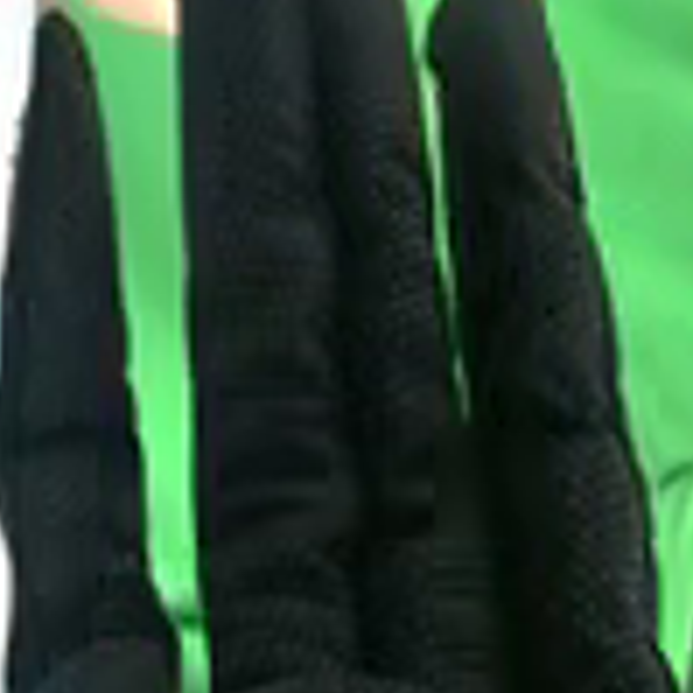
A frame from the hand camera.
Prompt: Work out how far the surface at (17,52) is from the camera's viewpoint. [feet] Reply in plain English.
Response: Relative to the camera, the surface at (17,52) sits at a depth of 1.3 ft.

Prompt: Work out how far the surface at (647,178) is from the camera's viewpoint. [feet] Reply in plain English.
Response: Relative to the camera, the surface at (647,178) sits at a depth of 5.1 ft.

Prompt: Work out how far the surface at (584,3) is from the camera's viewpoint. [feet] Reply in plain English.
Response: Relative to the camera, the surface at (584,3) sits at a depth of 5.0 ft.

